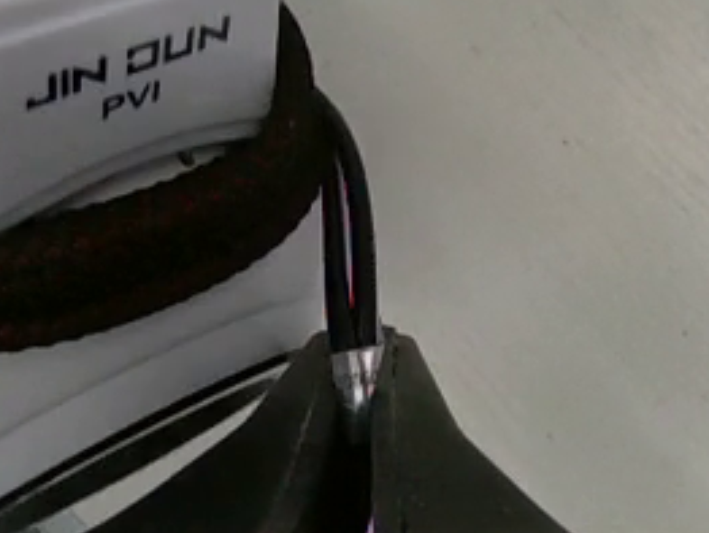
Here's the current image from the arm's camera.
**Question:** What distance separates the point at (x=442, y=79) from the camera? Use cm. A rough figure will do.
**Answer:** about 31 centimetres

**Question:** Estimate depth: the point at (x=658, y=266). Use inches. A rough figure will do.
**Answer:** about 12 inches

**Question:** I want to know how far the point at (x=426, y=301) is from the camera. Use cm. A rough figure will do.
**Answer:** about 32 centimetres

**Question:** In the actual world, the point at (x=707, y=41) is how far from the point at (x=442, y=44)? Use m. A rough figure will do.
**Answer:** about 0.08 metres

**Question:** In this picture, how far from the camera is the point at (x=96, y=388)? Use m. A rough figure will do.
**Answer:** about 0.13 metres

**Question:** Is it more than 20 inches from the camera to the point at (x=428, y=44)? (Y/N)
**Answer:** N

